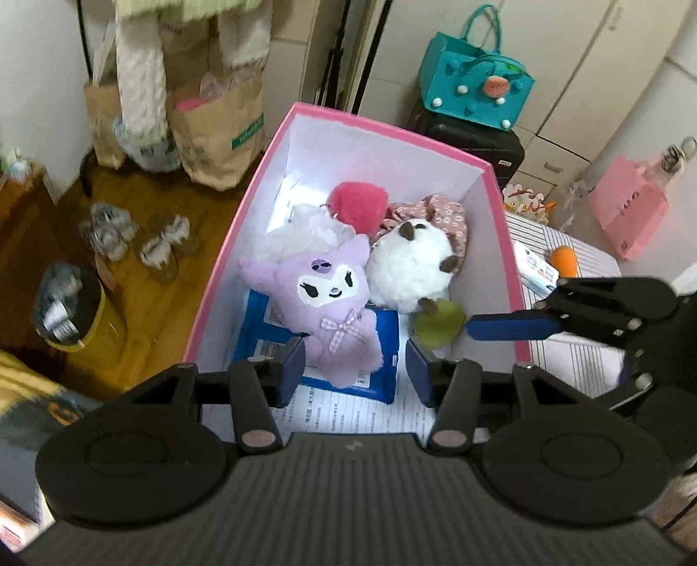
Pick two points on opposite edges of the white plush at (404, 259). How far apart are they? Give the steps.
Physical span ≈ 6.3 cm
Endpoints: (389, 232), (425, 297)
Span in pixels = sqrt((425 - 389)^2 + (297 - 232)^2) = 74 px
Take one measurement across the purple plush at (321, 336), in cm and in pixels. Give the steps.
Physical span ≈ 9.9 cm
Endpoints: (303, 253), (332, 384)
Span in pixels = sqrt((332 - 303)^2 + (384 - 253)^2) = 134 px
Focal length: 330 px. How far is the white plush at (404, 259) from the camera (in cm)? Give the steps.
Distance = focal length * physical span / span in pixels = 330 * 6.3 / 74 = 28.1 cm
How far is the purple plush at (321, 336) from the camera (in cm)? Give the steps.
Distance = focal length * physical span / span in pixels = 330 * 9.9 / 134 = 24.4 cm
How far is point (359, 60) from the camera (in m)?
0.854
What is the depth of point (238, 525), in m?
0.034
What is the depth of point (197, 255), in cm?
100.3
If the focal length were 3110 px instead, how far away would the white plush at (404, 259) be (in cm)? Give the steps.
Distance = focal length * physical span / span in pixels = 3110 * 6.3 / 74 = 264.8 cm
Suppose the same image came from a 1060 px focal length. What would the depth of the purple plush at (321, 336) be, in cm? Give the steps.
Distance = focal length * physical span / span in pixels = 1060 * 9.9 / 134 = 78.3 cm
